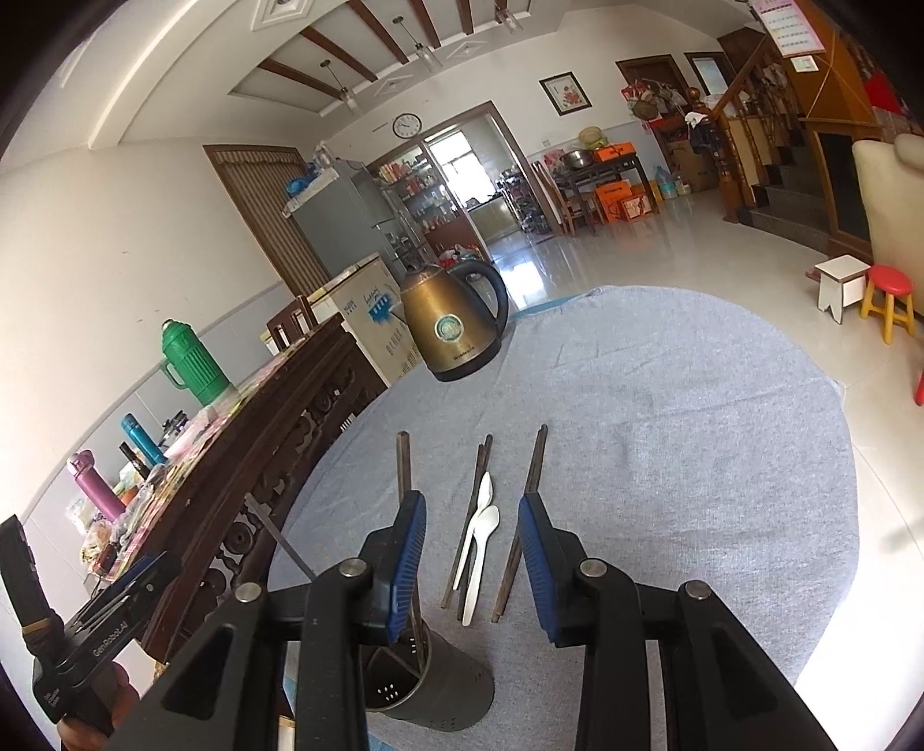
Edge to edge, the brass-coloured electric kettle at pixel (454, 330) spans 21.0 cm.
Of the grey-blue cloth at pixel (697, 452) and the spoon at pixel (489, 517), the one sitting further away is the spoon.
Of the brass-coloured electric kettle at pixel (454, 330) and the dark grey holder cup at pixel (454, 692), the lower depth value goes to the dark grey holder cup.
